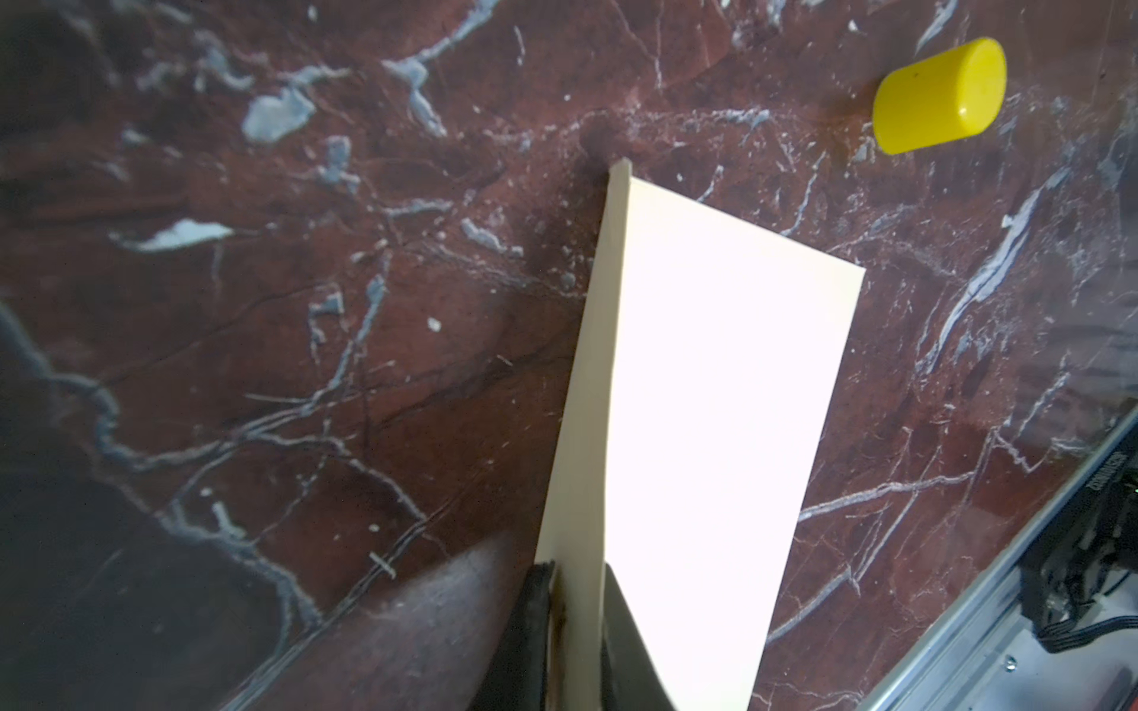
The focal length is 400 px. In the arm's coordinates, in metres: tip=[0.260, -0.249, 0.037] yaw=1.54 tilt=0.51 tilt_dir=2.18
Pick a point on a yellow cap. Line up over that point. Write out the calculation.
Yellow cap: pixel (938, 99)
Going straight down, the gripper lands at: (567, 579)
Offset right in the image: about 0.126 m
Offset up in the image: about 0.118 m
Image right, in the arm's axes = (cos(yaw), sin(yaw)) = (cos(1.54), sin(1.54)) = (0.031, 1.000)
Image up, in the arm's axes = (-sin(yaw), cos(yaw)) = (-1.000, 0.031)
Move = offset right * image right + offset up * image up = 0.126 * (0.031, 1.000) + 0.118 * (-1.000, 0.031) = (-0.114, 0.130) m
Target = tip + move = (0.260, -0.249) + (-0.114, 0.130) = (0.146, -0.119) m
Length of the move = sqrt((-0.114)^2 + 0.130^2) = 0.173 m
Already lined up (within 0.02 m)? 0.173 >= 0.02, so no
